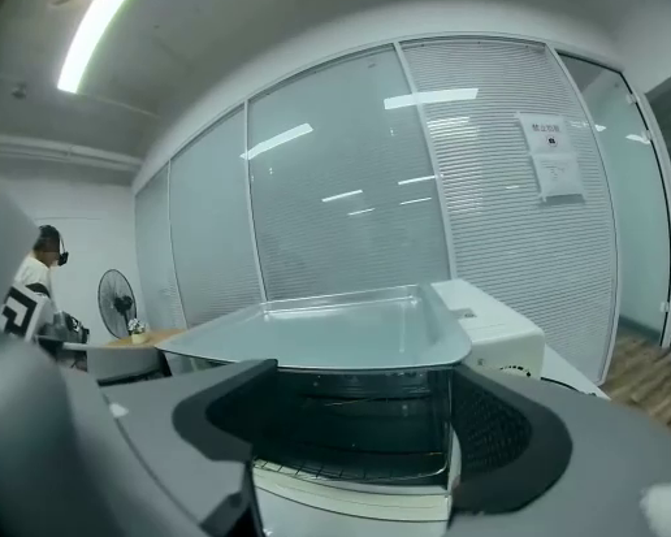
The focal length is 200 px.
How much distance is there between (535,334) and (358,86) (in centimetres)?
132.5

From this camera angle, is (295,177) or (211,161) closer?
(295,177)

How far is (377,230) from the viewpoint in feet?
3.01

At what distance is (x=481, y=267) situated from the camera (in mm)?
750

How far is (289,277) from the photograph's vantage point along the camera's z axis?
1.13 meters

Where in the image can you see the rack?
[332,466]

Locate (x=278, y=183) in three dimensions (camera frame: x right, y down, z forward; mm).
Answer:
(-339, -493, 1094)

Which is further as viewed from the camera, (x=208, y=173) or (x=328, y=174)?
(x=208, y=173)

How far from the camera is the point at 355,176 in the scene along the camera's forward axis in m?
0.93

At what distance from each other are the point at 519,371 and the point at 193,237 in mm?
1877

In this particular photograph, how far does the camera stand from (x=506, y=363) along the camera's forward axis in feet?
0.35

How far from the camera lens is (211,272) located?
4.499ft

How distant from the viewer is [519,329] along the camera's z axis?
0.11m

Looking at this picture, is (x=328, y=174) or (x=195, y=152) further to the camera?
(x=195, y=152)

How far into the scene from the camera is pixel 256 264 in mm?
1202

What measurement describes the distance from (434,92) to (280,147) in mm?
919

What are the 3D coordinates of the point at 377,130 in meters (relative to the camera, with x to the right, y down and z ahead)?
(0.198, -0.704, 0.860)

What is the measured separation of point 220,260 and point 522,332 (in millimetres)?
1555
